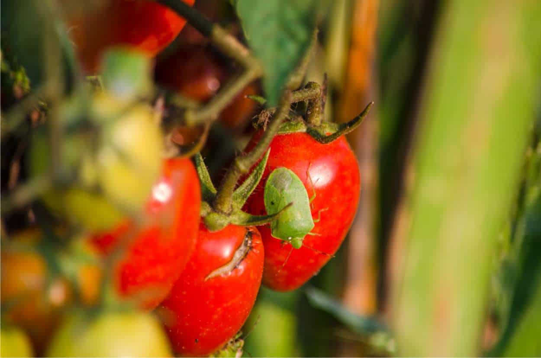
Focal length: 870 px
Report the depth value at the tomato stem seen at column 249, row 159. approx. 14.1 centimeters
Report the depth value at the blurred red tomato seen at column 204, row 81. approx. 19.7 centimeters
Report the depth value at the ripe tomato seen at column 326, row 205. approx. 17.1 centimeters
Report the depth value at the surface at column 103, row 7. approx. 14.5 centimeters
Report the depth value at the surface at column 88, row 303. approx. 11.3 centimeters
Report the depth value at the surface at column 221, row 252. approx. 15.2 centimeters
